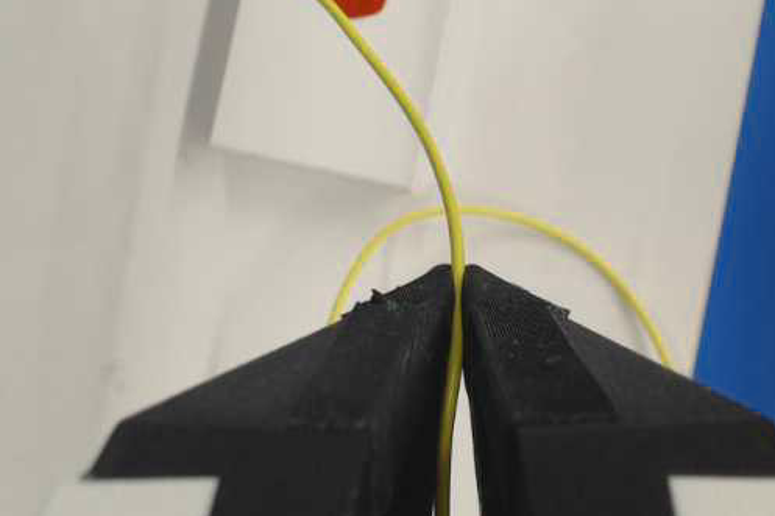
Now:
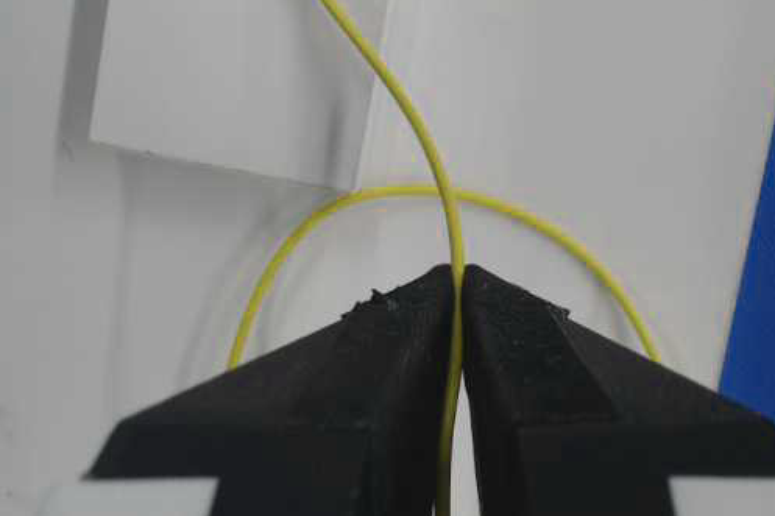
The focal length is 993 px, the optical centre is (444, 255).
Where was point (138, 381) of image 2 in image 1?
[228, 345]
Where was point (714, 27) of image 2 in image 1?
[688, 78]
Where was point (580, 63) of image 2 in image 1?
[585, 102]
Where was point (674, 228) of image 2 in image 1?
[659, 232]
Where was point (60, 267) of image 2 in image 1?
[172, 251]
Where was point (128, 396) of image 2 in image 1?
[220, 357]
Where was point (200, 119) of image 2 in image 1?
[296, 129]
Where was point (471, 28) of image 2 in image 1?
[501, 74]
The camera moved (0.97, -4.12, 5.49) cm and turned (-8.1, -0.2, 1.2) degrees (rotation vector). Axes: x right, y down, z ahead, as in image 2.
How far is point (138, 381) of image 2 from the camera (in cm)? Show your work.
Same point in image 1: (228, 345)
Lens distortion: small
With the camera's turn undone = (228, 345) rotated by (8.1, 0.2, -1.2) degrees = (233, 209)
Parallax in y = 209 - 381 = -172 px
Pixels from centre = 209 - 255 = -46 px
Depth = (focal length * move down - pixels from centre * move ahead) / parallax = (993 * (-4.12) - (-46) * 5.49) / (-172) = (-4091.16 - (-252.54)) / (-172) = -3838.62 / (-172) = 22.3 cm
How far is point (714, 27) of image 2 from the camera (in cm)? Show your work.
Same point in image 1: (688, 78)
Lens distortion: small
With the camera's turn undone = (688, 78) rotated by (8.1, 0.2, -1.2) degrees = (695, -77)
Parallax in y = -77 - 27 = -104 px
Pixels from centre = -77 - 255 = -332 px
Depth = (focal length * move down - pixels from centre * move ahead) / parallax = (993 * (-4.12) - (-332) * 5.49) / (-104) = (-4091.16 - (-1822.68)) / (-104) = -2268.48 / (-104) = 21.8 cm
